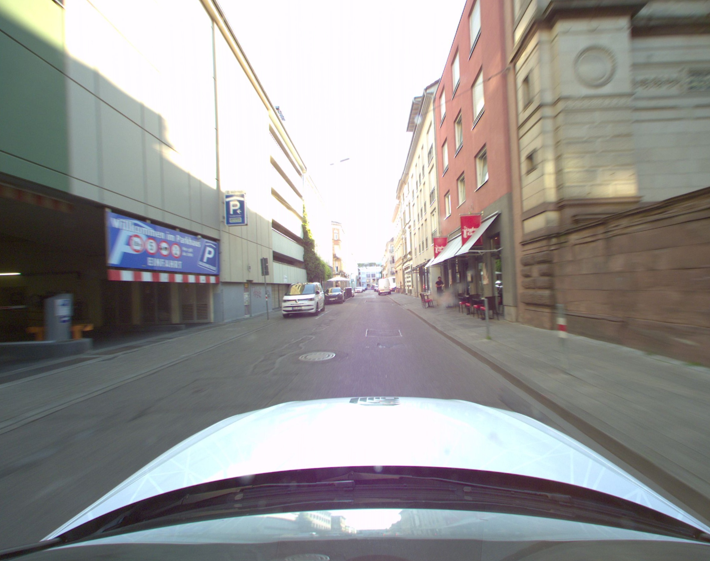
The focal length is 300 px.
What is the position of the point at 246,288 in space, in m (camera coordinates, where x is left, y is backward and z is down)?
(6.33, -18.14, 0.45)

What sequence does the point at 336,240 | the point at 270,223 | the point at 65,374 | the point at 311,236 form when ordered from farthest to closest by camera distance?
the point at 336,240 > the point at 311,236 > the point at 270,223 > the point at 65,374

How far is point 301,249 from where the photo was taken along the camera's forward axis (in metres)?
32.1

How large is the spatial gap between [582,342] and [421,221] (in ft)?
69.7

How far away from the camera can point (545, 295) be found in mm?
7663

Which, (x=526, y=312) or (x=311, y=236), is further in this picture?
(x=311, y=236)

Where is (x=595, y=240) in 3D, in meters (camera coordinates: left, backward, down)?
(-5.08, -6.12, -0.84)

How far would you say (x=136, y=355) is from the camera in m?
7.98

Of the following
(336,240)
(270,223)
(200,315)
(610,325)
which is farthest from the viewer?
(336,240)

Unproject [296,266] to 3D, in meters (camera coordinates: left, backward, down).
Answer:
(6.35, -33.38, -1.53)

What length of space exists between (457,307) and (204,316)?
12.5 metres

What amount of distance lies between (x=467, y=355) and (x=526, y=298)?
3.50 meters

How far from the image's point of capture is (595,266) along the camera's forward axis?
20.0 ft

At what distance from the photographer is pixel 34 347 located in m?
8.00

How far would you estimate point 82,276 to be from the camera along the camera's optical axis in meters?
15.1

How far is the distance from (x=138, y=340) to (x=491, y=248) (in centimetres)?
1285

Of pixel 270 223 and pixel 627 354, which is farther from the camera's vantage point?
pixel 270 223

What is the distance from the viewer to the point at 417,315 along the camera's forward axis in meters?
14.7

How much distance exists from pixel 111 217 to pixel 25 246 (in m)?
9.23

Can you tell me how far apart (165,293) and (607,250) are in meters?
16.8

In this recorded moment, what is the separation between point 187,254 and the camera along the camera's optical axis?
12.3 meters

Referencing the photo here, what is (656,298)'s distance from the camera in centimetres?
475

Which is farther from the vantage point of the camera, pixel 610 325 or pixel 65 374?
pixel 65 374
